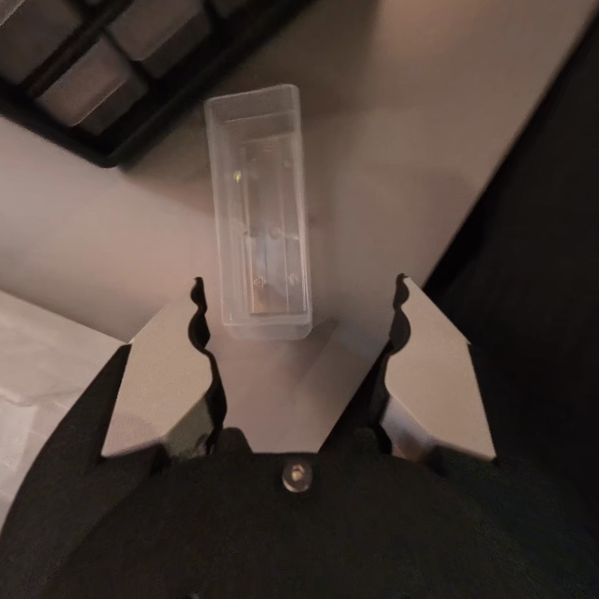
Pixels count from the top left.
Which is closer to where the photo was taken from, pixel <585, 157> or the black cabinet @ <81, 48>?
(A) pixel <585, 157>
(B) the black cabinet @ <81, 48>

B

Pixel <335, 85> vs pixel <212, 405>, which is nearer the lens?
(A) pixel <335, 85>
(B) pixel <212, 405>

B

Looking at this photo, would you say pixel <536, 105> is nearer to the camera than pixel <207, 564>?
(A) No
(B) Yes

A

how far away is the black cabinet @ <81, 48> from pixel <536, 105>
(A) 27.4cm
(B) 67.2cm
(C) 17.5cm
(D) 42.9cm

A

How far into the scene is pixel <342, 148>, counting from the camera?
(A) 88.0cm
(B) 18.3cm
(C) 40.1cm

B

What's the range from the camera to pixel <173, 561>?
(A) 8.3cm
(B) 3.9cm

B

